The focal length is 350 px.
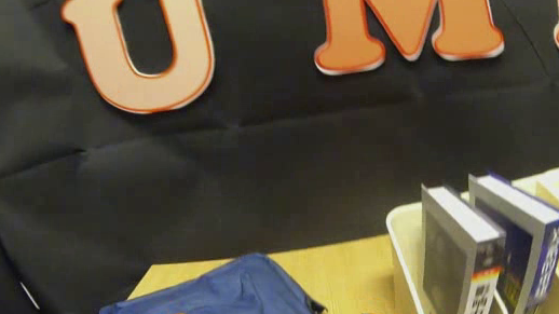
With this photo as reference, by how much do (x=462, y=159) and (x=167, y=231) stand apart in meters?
0.675

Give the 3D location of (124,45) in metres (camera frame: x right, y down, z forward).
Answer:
(-0.293, -0.241, 0.578)

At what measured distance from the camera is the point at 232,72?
59.4cm

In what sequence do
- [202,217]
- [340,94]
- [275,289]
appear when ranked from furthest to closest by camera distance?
[202,217] → [340,94] → [275,289]

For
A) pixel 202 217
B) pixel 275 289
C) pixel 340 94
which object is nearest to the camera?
pixel 275 289

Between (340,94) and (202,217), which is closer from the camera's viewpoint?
(340,94)

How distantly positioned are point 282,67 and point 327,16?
0.425ft

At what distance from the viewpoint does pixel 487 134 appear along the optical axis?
2.009ft

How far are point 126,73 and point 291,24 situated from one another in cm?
32.6

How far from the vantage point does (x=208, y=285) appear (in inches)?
20.39

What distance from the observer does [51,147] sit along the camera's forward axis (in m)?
0.628

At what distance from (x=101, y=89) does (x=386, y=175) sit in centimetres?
60.8

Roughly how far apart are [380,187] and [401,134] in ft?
0.437

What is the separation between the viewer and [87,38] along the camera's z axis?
57.1 centimetres

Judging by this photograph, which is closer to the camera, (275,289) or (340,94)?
(275,289)

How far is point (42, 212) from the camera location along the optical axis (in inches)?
24.62

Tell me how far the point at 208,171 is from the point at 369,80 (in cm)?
36.8

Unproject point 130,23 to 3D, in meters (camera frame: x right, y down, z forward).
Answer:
(-0.280, -0.288, 0.562)

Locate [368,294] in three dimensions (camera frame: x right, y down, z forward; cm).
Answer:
(16.4, 28.4, 57.1)

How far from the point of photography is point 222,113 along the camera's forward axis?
62.6 centimetres

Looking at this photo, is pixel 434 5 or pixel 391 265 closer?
pixel 434 5

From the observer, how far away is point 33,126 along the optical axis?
0.594 meters

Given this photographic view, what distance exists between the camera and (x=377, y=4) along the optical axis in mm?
521
